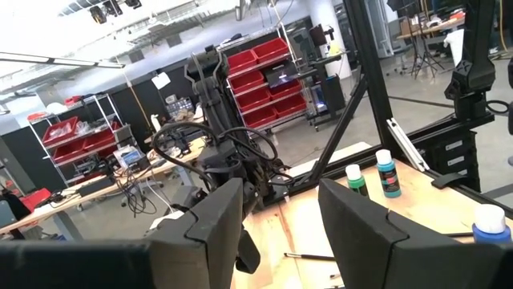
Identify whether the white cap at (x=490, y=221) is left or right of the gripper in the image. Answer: Right, as far as I can tell.
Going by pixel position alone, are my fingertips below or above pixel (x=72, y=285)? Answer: In the picture, the fingertips are above pixel (x=72, y=285).
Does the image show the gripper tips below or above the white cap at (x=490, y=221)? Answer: The gripper tips appear above the white cap at (x=490, y=221) in the image.
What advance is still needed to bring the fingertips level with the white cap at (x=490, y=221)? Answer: Looks like 14.6 cm.
